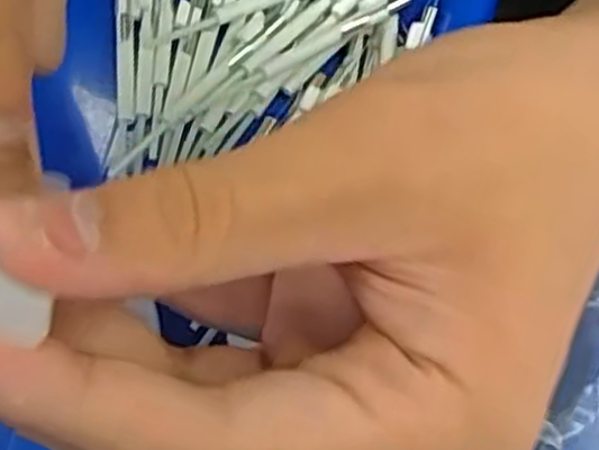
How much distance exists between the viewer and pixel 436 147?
0.131 meters

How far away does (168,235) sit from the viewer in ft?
0.399

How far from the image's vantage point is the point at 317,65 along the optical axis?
0.251m

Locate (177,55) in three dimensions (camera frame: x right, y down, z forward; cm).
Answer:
(-3.7, -5.1, 24.9)

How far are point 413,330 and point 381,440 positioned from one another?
0.062 feet

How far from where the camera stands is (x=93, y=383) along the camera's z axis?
0.118 m

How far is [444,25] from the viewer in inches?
9.84

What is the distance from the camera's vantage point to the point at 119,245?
0.392ft

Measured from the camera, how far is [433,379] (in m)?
0.133

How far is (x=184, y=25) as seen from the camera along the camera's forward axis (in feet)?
0.828

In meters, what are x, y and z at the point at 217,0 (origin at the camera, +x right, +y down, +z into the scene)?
(-0.026, -0.068, 0.257)

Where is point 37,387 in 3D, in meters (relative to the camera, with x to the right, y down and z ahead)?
(-0.038, 0.023, 0.115)

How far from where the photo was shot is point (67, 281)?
117mm

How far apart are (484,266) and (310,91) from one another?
0.124 metres
